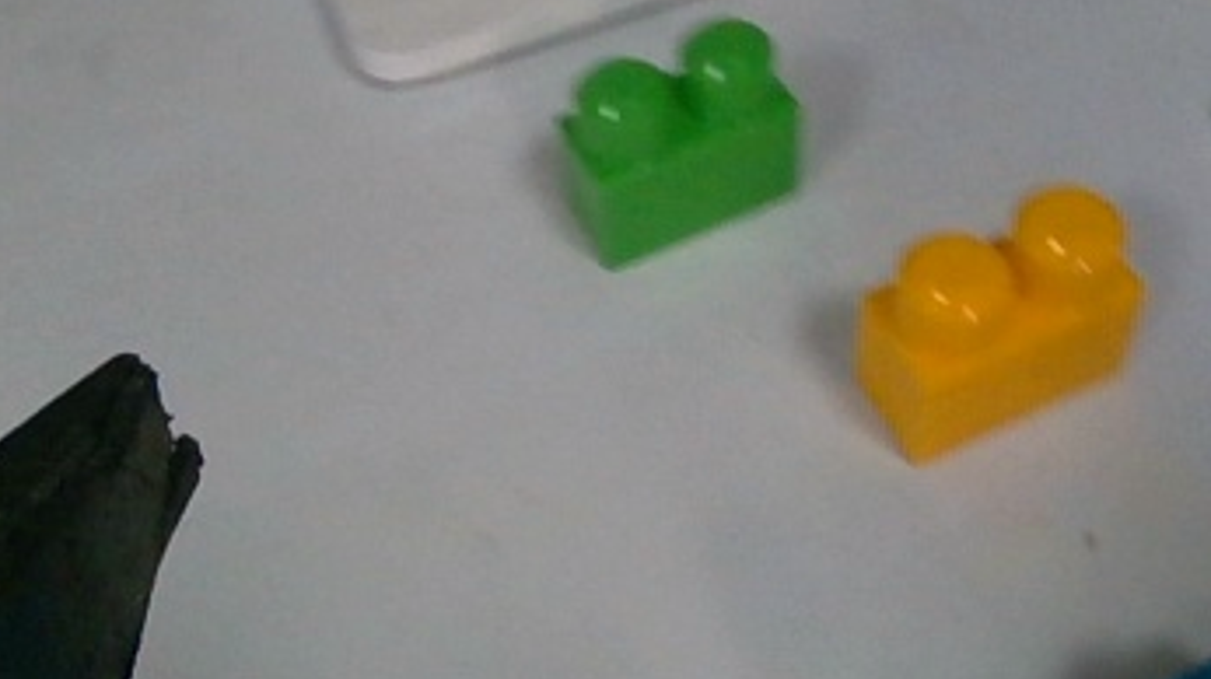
Q1. Grasp planning: width of the block @ 985,327 in m? Digits only.
A1. 0.075

Q2. Of the green brick and the block @ 985,327, which is a longer way from the camera?
A2. green brick

